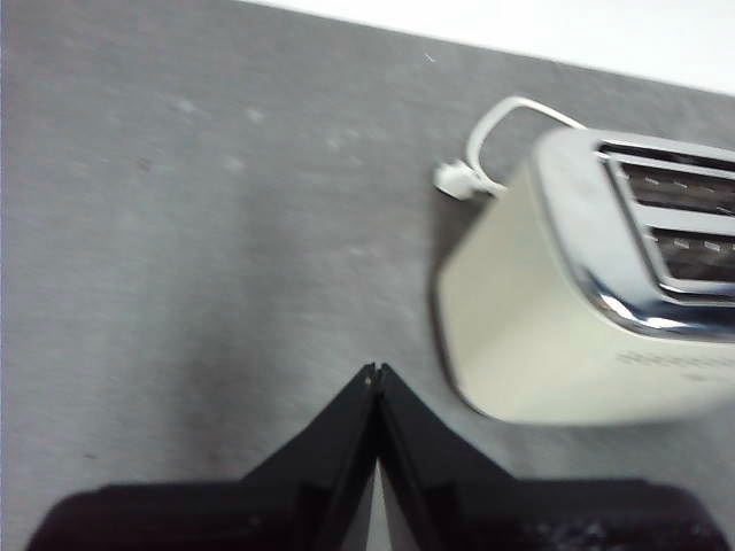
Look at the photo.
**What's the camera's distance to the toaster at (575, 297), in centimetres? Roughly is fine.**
28 cm

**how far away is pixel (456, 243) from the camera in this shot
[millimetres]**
511 mm

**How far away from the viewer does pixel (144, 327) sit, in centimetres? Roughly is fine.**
38 cm

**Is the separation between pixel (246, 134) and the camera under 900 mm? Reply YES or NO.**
YES

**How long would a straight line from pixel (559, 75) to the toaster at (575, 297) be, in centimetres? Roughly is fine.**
57 cm

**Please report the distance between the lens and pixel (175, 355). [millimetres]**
374 mm

